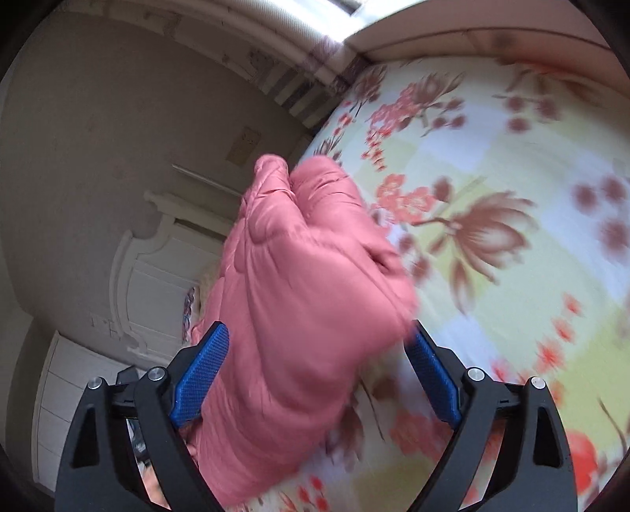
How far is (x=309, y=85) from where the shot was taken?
57.0 centimetres

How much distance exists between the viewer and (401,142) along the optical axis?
0.618ft

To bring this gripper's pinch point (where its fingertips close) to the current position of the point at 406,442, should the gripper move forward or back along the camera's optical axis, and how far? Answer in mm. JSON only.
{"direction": "back", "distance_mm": 30}

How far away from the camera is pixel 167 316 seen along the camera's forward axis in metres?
1.45

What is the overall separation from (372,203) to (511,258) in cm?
12.7

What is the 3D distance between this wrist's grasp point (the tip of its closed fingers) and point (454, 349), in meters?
0.07

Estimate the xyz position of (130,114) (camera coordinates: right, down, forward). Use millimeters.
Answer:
(-845, -665, 711)

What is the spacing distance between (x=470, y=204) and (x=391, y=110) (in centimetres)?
15.8

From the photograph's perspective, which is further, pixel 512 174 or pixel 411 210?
pixel 411 210

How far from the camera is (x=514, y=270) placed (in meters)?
0.09

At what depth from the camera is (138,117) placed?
2.419 feet

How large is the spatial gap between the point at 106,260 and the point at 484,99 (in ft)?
5.77

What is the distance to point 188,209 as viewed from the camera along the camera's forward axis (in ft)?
3.42

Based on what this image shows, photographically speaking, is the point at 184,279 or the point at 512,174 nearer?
the point at 512,174

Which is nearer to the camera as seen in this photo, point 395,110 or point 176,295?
point 395,110

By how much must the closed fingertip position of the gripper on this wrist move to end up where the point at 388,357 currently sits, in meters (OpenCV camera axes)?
(0.042, 0.022, 0.005)

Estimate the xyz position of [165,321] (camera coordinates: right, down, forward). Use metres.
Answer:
(-1.087, 0.445, 1.481)

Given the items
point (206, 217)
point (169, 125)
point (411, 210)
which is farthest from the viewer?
point (206, 217)

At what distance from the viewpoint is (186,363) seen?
0.08 meters

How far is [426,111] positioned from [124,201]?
4.456 feet

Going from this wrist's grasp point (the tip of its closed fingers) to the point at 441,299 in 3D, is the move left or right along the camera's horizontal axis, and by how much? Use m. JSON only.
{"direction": "right", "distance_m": 0.067}

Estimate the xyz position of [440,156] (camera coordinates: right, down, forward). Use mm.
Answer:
(89, -75, 147)

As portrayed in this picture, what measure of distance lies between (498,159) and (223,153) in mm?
1090

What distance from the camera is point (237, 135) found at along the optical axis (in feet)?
3.05

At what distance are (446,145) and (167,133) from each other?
1134 millimetres

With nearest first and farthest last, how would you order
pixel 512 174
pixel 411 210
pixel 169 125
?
pixel 512 174
pixel 411 210
pixel 169 125

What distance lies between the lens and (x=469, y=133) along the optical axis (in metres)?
0.13
